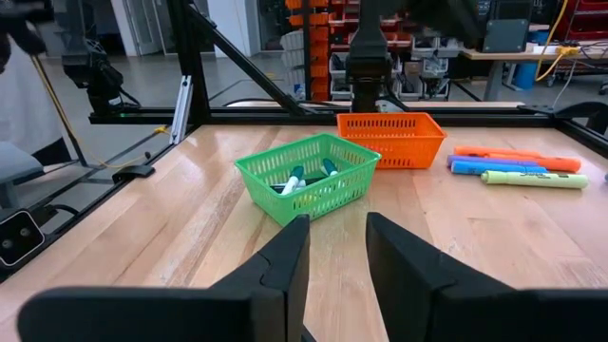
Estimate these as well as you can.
* **camera proximity the spot at column 367, row 169 vs the spot at column 427, row 287:** spot at column 427, row 287
* **the spot at column 317, row 66 or the spot at column 363, row 274 in front:** spot at column 363, row 274
* **less depth (the spot at column 389, row 282 vs the spot at column 65, row 183):** spot at column 389, row 282
* **the spot at column 125, row 142 camera range (meters):** 2.715
* **distance from the spot at column 125, row 142 to the spot at column 317, row 66 (meters):** 1.807
